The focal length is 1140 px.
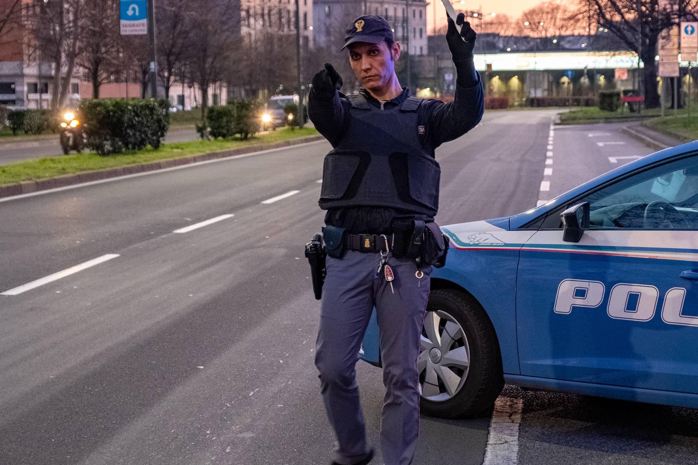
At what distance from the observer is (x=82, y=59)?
181ft

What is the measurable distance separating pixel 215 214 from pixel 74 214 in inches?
72.7

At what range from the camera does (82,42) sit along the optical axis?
4998 centimetres

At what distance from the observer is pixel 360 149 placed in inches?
166

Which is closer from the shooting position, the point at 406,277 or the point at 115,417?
the point at 406,277

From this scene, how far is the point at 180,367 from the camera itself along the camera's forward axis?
6.70 metres

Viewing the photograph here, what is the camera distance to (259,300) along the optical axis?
8.79 metres

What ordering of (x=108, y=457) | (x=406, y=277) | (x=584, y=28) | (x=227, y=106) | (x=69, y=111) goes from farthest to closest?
(x=584, y=28) → (x=227, y=106) → (x=69, y=111) → (x=108, y=457) → (x=406, y=277)

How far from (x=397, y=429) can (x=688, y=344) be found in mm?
1372

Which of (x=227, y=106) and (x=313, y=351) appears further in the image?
(x=227, y=106)

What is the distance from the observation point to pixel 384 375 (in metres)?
4.32

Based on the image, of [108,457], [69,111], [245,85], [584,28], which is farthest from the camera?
[245,85]

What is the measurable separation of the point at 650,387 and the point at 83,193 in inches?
569

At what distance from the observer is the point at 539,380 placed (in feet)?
17.0

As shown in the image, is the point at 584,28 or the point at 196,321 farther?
the point at 584,28

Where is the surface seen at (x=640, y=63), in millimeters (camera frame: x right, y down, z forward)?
(19120, -11115, 74582)

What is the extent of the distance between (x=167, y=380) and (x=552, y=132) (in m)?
36.8

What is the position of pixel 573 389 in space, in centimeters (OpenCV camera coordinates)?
(101, 71, 513)

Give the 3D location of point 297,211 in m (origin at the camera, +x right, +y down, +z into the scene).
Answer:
(-0.69, -0.28, 15.33)

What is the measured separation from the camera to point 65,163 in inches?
907

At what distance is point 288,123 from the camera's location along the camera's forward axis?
50.8 meters

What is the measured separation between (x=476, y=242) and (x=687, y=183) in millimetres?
1009

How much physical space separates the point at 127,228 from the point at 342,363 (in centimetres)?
960
